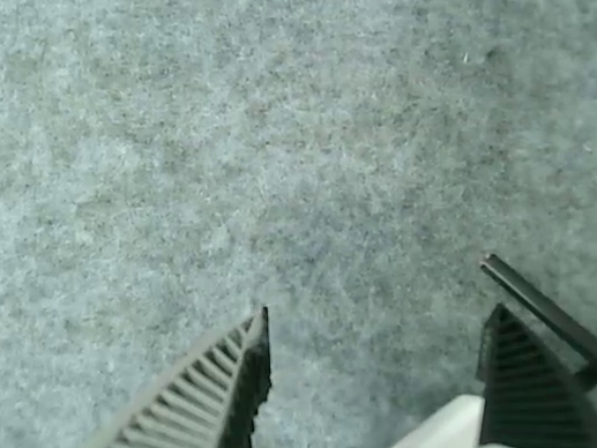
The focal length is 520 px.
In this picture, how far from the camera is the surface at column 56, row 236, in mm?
164
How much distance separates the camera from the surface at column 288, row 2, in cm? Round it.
16
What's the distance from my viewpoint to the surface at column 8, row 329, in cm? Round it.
16
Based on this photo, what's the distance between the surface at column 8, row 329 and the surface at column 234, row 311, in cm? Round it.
7
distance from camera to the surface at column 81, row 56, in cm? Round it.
17
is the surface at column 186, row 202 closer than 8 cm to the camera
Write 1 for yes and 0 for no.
0
